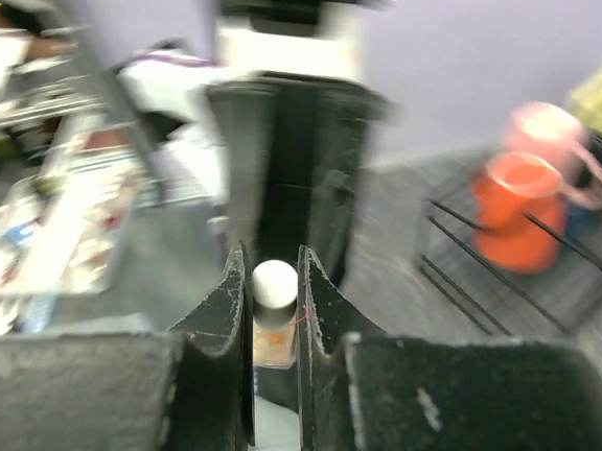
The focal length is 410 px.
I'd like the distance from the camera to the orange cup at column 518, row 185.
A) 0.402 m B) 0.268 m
A) 0.402 m
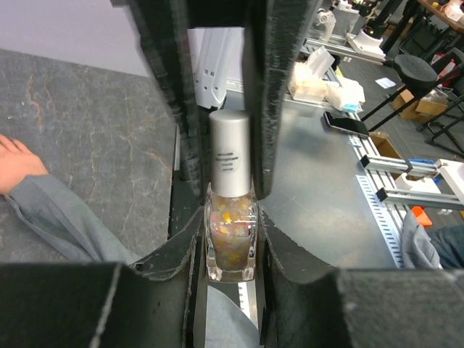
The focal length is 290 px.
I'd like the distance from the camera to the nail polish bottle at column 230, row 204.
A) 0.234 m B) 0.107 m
B) 0.107 m
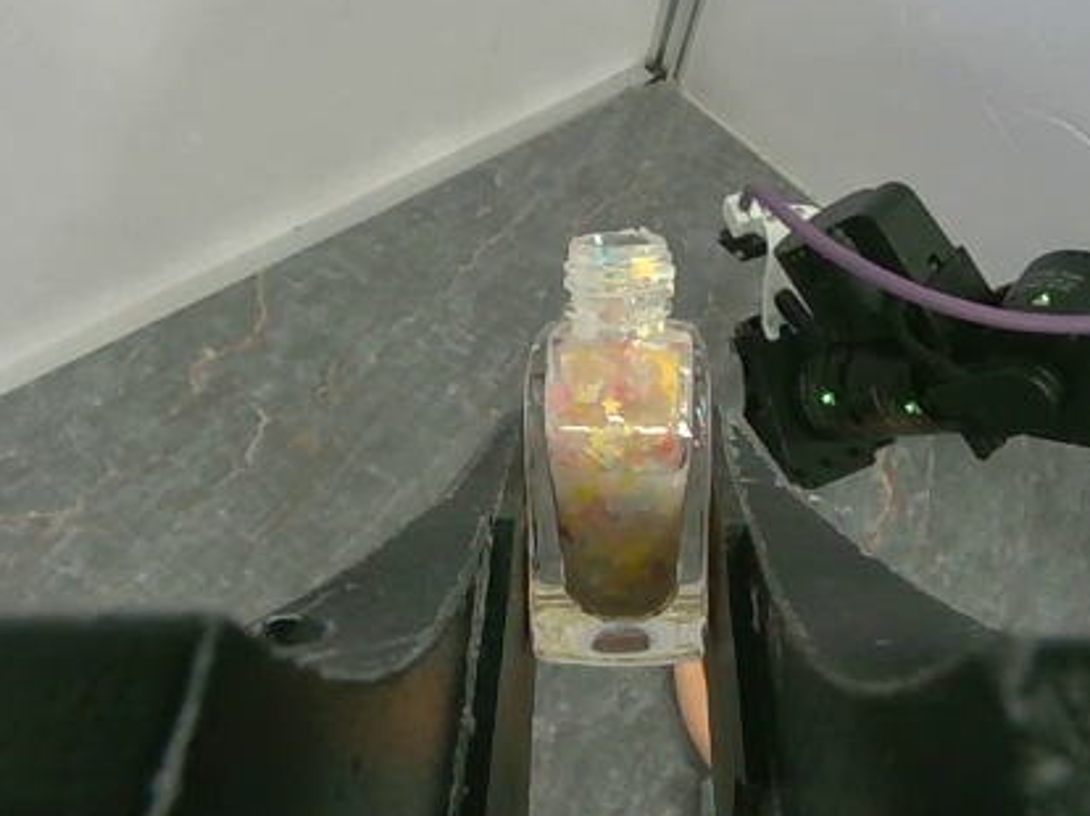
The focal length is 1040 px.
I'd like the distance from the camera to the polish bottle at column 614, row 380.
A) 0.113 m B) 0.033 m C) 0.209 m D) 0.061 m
A) 0.113 m
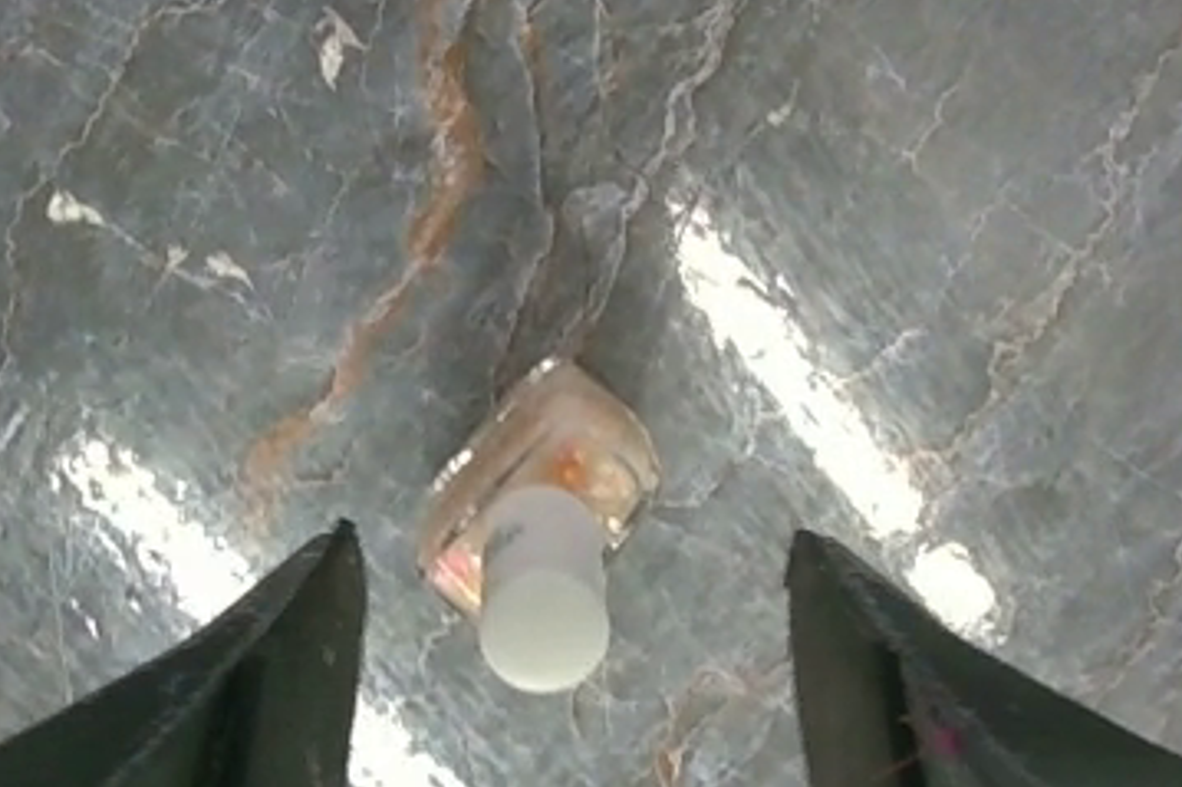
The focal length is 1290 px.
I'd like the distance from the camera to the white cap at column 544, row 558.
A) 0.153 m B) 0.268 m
A) 0.153 m
